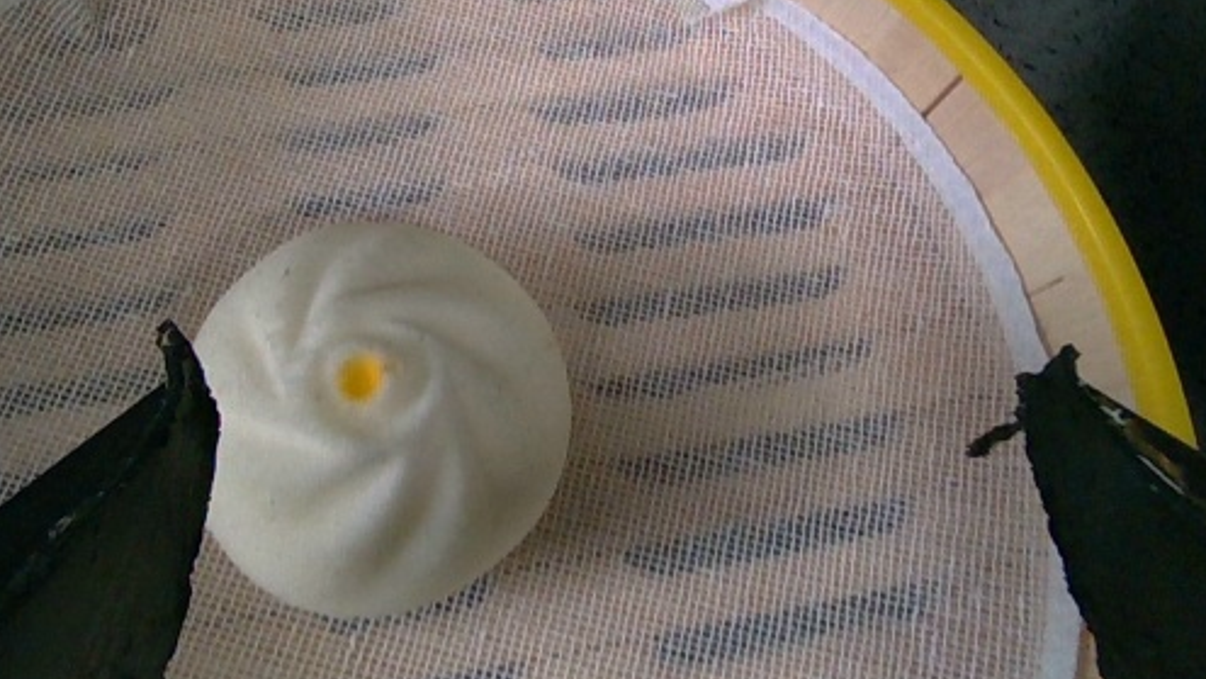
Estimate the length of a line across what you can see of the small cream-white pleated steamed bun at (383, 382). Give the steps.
Physical span ≈ 5.3 cm
Edges: (372, 225), (399, 611)
Apparent span = √((399 - 372)² + (611 - 225)²) = 387 px
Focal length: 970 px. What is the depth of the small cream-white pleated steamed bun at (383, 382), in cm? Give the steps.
Distance from the camera = focal length · physical span / apparent span = 970 · 5.3 / 387 = 13.3 cm
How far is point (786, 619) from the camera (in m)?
0.150
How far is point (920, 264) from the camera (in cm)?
17.1
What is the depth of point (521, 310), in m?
0.142
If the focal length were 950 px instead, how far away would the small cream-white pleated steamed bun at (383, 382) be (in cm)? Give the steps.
Distance from the camera = focal length · physical span / apparent span = 950 · 5.3 / 387 = 13.0 cm
